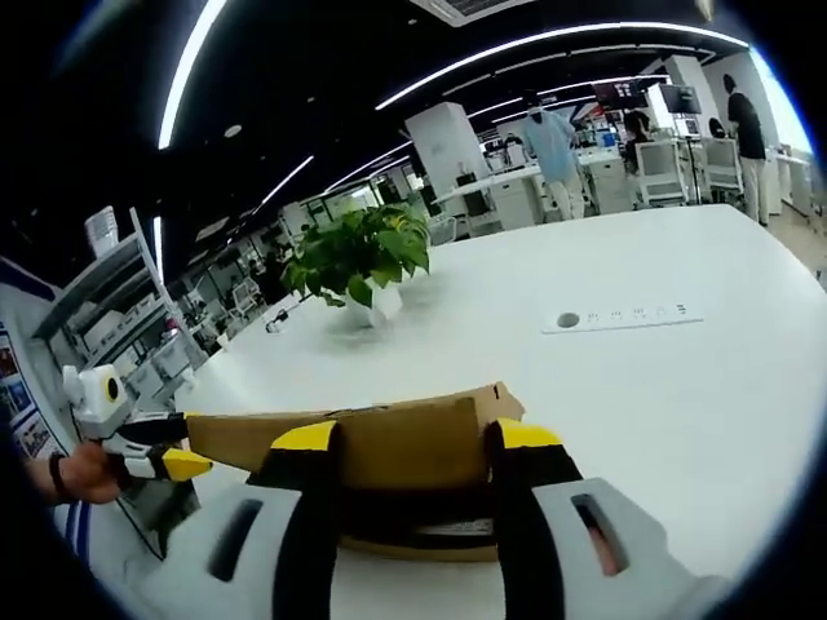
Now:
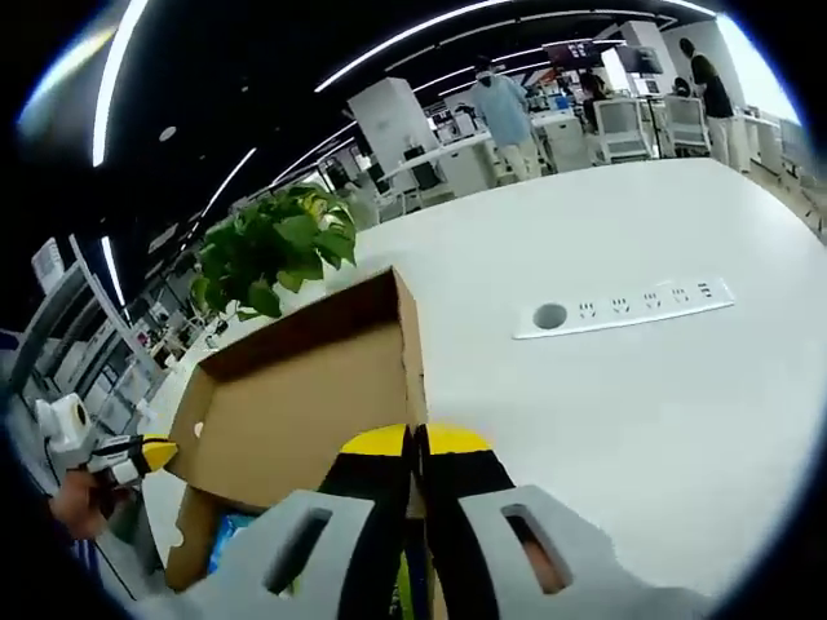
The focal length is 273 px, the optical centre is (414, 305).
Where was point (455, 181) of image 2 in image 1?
[503, 211]
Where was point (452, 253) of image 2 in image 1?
[502, 275]
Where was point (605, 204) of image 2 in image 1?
[623, 245]
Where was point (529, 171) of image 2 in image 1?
[572, 208]
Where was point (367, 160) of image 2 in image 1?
[420, 181]
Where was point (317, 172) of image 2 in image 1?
[368, 186]
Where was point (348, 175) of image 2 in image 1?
[399, 193]
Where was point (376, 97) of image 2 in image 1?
[433, 120]
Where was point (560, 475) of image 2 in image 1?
[565, 408]
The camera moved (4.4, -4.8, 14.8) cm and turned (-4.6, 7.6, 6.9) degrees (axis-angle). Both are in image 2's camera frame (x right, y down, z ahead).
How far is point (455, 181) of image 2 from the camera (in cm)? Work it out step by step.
Match in image 1: (503, 211)
Lens distortion: too large to triangulate
Depth ≈ 280.8 cm
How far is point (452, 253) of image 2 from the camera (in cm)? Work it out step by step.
Match in image 1: (502, 275)
Lens distortion: small
Corrected for the turn = (502, 275) rotated by (4.6, -7.6, -6.9) degrees = (459, 246)
Disparity in x = 459 - 452 = 7 px, too small to triangulate
Depth ≈ 51.6 cm
